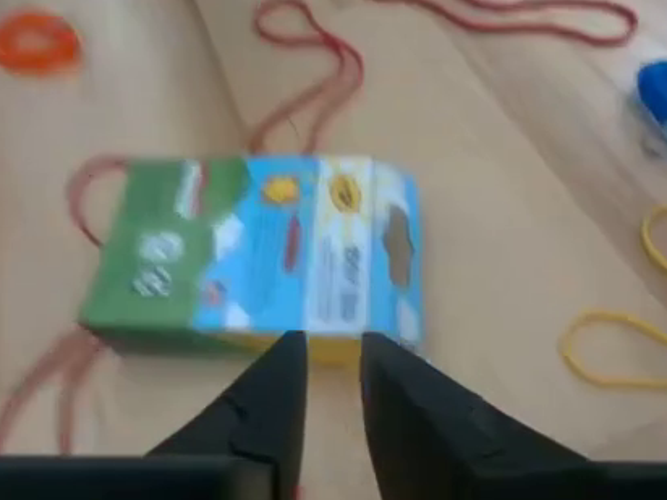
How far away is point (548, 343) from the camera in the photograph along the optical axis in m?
0.184

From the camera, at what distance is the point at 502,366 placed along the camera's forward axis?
18.0 cm

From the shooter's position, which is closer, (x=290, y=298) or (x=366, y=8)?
(x=290, y=298)

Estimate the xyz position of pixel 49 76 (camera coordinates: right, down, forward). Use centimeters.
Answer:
(-15.7, -9.6, 27.9)

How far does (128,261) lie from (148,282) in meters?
0.013

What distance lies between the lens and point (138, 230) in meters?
0.184

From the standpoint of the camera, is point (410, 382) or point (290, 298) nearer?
point (410, 382)

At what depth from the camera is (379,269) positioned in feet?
0.561

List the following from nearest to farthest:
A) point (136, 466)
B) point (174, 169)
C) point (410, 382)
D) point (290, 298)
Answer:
point (136, 466), point (410, 382), point (290, 298), point (174, 169)

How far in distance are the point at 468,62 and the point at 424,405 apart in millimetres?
228

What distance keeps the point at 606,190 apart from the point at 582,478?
203 millimetres

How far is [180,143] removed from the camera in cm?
24.6

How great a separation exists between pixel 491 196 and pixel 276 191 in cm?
8.9

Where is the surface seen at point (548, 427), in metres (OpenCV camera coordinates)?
(0.067, 0.056, 0.169)

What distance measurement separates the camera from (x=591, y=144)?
0.231m

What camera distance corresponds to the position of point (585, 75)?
25.3cm

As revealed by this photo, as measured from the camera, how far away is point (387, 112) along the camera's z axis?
0.815 feet

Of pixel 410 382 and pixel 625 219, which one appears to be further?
pixel 625 219

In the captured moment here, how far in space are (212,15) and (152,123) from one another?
3.42 inches

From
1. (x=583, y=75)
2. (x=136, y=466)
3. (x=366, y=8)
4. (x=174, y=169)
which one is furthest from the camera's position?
(x=366, y=8)

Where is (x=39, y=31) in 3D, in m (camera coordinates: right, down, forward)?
(-0.174, -0.129, 0.298)

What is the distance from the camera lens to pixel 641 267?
0.648ft

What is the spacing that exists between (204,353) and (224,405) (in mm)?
119
